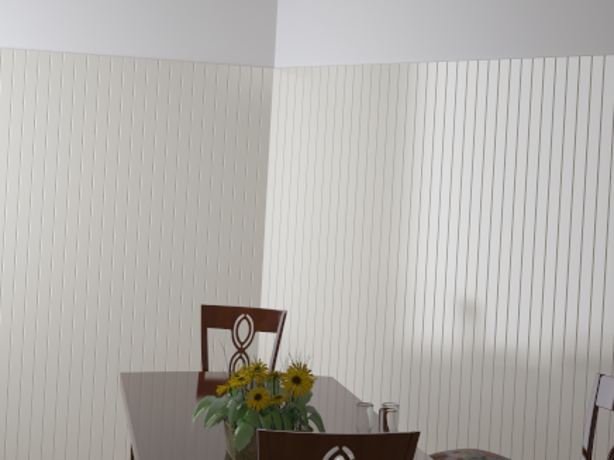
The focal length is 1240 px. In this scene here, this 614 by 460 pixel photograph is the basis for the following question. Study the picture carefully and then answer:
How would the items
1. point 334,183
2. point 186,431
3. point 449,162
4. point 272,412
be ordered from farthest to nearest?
point 334,183, point 449,162, point 186,431, point 272,412

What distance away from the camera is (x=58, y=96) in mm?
5517

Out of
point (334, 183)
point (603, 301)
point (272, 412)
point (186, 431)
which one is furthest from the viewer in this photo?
point (334, 183)

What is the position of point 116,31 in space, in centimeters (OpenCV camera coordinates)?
(-85, -89, 556)

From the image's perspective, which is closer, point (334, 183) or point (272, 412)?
point (272, 412)

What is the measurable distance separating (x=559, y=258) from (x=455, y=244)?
0.50 m

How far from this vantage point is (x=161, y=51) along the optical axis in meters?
5.60

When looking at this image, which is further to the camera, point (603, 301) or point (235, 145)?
point (235, 145)

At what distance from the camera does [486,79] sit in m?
4.77

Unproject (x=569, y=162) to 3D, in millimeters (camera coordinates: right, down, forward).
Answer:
(953, -246, 4483)

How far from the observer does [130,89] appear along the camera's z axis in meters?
5.57

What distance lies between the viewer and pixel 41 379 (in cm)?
557

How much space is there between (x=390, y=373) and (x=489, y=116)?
1.15 meters

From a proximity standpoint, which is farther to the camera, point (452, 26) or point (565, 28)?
point (452, 26)

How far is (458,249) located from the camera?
4865 mm

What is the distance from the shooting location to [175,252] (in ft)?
18.5

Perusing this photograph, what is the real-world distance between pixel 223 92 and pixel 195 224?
614mm

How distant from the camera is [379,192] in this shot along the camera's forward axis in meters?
5.18

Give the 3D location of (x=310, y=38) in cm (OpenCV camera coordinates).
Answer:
(2, -85, 552)

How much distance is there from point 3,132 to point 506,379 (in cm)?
243

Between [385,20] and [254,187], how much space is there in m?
1.03

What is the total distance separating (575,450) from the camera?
446 centimetres

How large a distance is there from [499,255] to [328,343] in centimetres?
101
